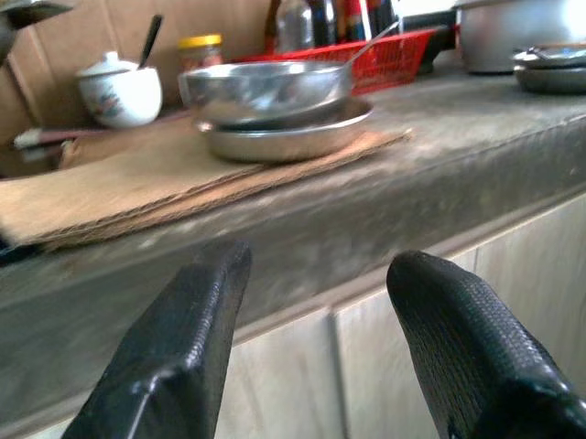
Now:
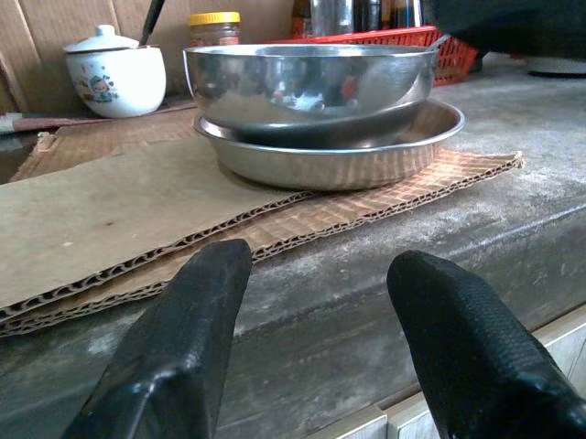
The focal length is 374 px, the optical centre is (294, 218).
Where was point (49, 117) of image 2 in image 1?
[66, 130]
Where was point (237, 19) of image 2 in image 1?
[218, 41]
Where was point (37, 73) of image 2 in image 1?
[53, 95]
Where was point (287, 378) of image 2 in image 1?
[256, 267]
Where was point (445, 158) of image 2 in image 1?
[366, 138]
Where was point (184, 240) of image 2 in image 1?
[190, 190]
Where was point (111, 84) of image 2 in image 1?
[117, 100]
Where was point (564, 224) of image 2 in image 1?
[434, 173]
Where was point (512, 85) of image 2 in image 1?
[448, 83]
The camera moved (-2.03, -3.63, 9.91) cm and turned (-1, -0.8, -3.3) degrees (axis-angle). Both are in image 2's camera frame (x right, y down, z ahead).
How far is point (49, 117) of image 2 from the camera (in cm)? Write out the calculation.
Same point in image 1: (66, 130)
Lens distortion: small
With the camera's turn undone = (66, 130) rotated by (1, 0.8, 3.3) degrees = (78, 111)
Parallax in x = 78 - 49 = 29 px
Pixels from centre = 78 - 294 = -216 px
Depth = (focal length * move right - pixels from centre * move ahead) / parallax = (374 * (-2.03) - (-216) * 9.91) / 29 = (-759.22 - (-2140.56)) / 29 = 1381.34 / 29 = 47.6 cm
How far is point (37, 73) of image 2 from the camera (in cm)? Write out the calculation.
Same point in image 1: (53, 95)
Lens distortion: small
With the camera's turn undone = (53, 95) rotated by (1, 0.8, 3.3) degrees = (66, 75)
Parallax in x = 66 - 37 = 29 px
Pixels from centre = 66 - 294 = -228 px
Depth = (focal length * move right - pixels from centre * move ahead) / parallax = (374 * (-2.03) - (-228) * 9.91) / 29 = (-759.22 - (-2259.48)) / 29 = 1500.26 / 29 = 51.7 cm
